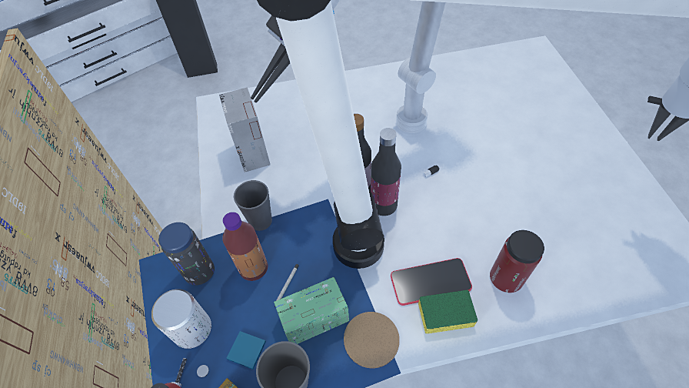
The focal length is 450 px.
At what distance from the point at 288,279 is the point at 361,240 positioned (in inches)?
6.99

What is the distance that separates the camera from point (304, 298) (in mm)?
815

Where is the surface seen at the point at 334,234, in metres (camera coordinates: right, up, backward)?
(-0.020, -0.083, -0.932)

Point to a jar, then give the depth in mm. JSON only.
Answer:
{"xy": [517, 261], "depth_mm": 787}

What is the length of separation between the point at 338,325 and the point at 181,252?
0.317 m

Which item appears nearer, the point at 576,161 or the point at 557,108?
the point at 576,161

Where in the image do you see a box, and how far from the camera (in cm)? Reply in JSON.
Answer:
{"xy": [244, 128], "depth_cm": 97.0}

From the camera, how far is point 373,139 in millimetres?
1122

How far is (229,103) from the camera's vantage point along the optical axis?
97.9cm

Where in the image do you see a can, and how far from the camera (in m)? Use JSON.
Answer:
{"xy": [181, 319], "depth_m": 0.764}

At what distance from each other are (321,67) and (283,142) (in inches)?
24.35

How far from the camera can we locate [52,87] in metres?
1.098

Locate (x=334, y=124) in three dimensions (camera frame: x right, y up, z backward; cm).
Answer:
(-1.3, 9.2, -60.2)

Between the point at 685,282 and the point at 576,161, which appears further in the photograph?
the point at 576,161

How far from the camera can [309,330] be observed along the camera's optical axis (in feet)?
2.671

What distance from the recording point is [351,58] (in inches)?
88.96

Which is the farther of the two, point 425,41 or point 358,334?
point 425,41

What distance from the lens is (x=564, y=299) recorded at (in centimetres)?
87.1

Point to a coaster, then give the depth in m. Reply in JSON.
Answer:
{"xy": [371, 339], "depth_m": 0.837}

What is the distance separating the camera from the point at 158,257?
0.957 m

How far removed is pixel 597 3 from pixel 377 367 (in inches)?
25.32
